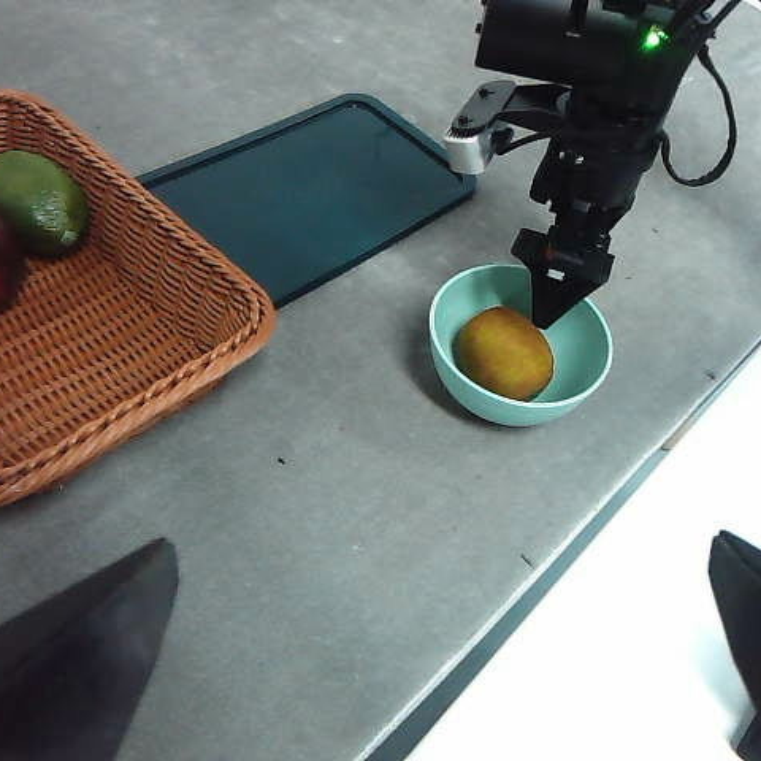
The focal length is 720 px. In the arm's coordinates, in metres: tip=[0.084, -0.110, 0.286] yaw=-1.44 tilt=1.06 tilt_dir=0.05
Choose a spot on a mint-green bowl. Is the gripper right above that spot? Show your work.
Mint-green bowl: at (581, 386)
Where the gripper would land: below the picture
Offset right in the picture ≈ 0.119 m
Offset up in the picture ≈ 0.239 m
Picture right, in the arm's axes = (cos(yaw), sin(yaw)) = (cos(-1.44), sin(-1.44)) = (0.130, -0.991)
Picture up, in the arm's axes = (-sin(yaw), cos(yaw)) = (0.991, 0.130)
Move = offset right × picture right + offset up × picture up = 0.119 × (0.130, -0.991) + 0.239 × (0.991, 0.130) = (0.252, -0.087) m
Goal = tip + move = (0.084, -0.110) + (0.252, -0.087) = (0.336, -0.197) m
Distance to move = √(0.252² + (-0.087)²) = 0.267 m
Lined up (within 0.02 m)? 0.267 ≥ 0.02, so no
